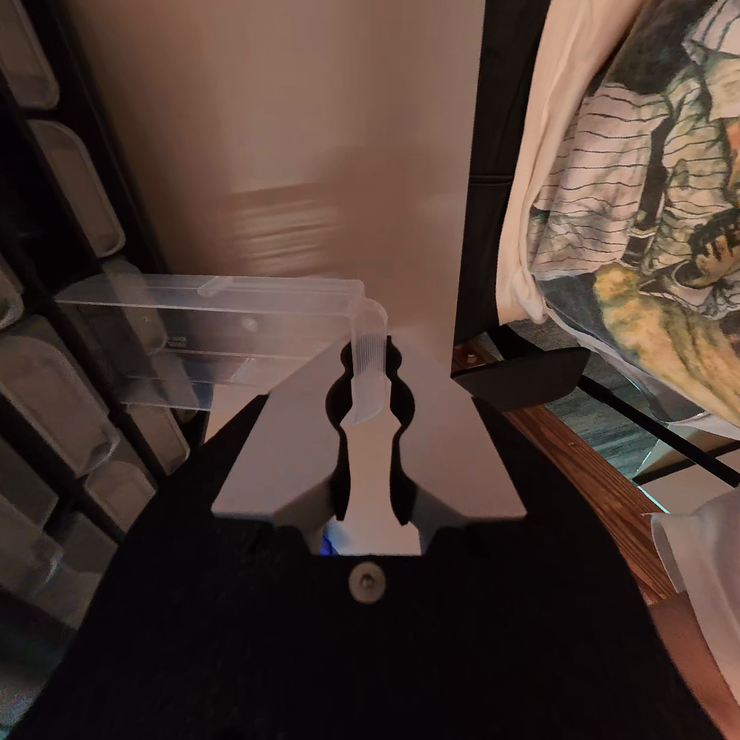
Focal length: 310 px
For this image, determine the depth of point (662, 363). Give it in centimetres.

27.8

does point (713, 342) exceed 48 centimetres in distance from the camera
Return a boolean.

false

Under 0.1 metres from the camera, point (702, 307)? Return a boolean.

false

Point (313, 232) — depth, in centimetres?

23.5

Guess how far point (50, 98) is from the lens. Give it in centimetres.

13.3

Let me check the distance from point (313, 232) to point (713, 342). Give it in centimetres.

32.5

